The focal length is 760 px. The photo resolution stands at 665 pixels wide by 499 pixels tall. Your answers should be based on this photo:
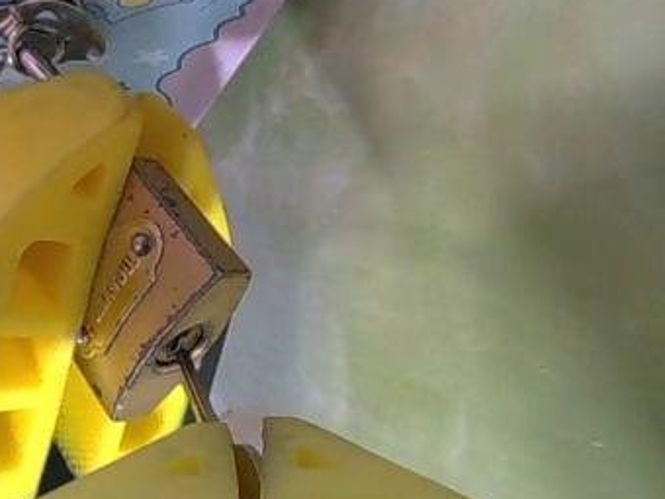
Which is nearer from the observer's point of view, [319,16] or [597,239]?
[597,239]

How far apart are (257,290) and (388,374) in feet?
0.18

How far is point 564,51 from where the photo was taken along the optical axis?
3.66 inches

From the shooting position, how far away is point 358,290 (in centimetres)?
14.0

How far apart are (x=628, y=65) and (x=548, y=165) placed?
0.053 feet

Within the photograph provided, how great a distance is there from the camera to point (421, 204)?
0.398ft

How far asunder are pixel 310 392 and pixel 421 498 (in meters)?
0.09

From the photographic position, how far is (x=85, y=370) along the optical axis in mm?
111

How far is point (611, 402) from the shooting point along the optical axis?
0.09m

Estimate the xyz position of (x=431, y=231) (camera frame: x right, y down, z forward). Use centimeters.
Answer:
(1.5, -0.3, 11.9)

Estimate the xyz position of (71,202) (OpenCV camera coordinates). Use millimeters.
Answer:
(-36, -6, 101)

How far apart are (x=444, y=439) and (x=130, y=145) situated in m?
0.06

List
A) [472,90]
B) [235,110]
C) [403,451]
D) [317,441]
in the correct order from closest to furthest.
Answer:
[317,441], [472,90], [403,451], [235,110]

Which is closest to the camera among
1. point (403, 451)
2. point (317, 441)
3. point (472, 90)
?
point (317, 441)

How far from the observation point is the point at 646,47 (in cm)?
8.3

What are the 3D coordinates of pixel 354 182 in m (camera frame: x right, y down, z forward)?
(0.004, -0.012, 0.138)

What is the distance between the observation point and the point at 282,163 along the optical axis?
6.45 inches

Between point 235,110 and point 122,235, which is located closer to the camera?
point 122,235

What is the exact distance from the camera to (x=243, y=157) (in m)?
0.18

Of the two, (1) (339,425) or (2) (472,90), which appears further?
(1) (339,425)

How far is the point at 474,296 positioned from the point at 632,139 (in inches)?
1.34

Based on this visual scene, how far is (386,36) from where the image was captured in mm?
125

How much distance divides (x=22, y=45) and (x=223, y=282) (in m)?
0.06
